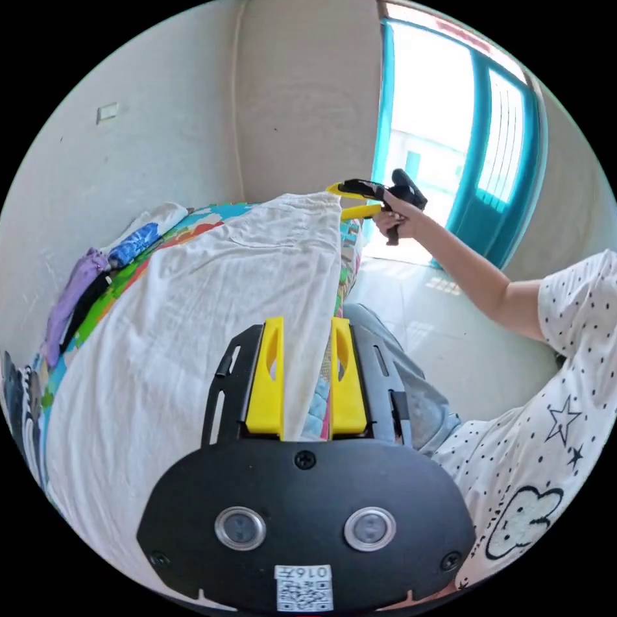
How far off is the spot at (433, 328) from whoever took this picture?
1.54 meters.
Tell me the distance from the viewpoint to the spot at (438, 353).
1.35 meters.
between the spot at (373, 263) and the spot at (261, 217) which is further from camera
The spot at (373, 263).
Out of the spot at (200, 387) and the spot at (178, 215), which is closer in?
The spot at (200, 387).
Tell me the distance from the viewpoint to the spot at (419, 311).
1.69 meters.
